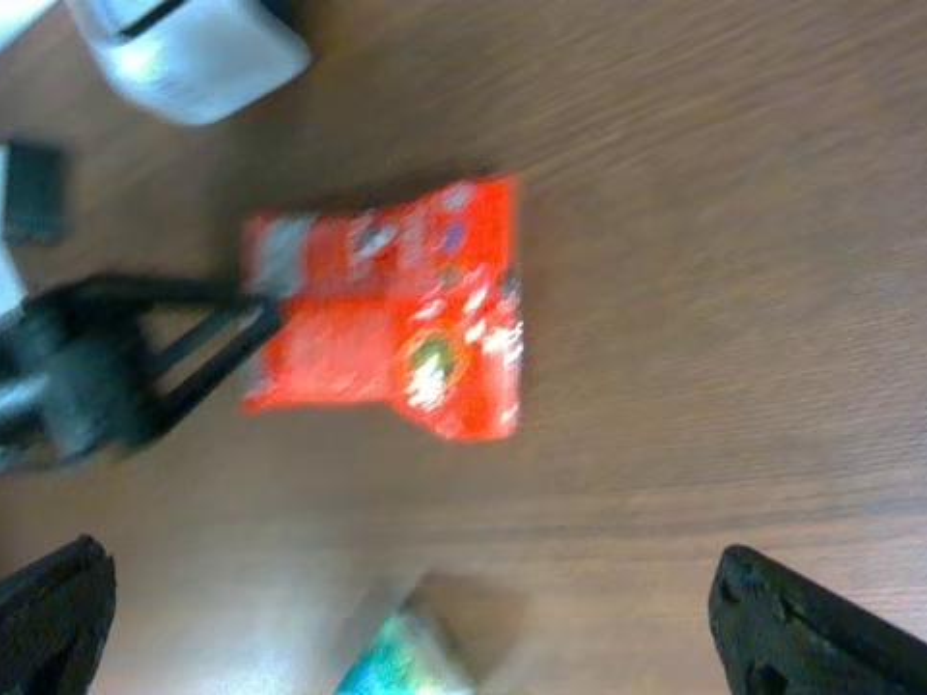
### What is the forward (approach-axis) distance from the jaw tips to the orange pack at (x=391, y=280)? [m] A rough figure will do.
0.20 m

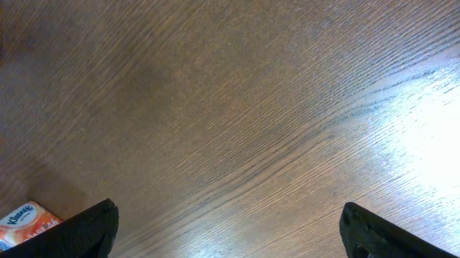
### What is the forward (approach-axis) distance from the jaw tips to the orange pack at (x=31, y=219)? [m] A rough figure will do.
0.13 m

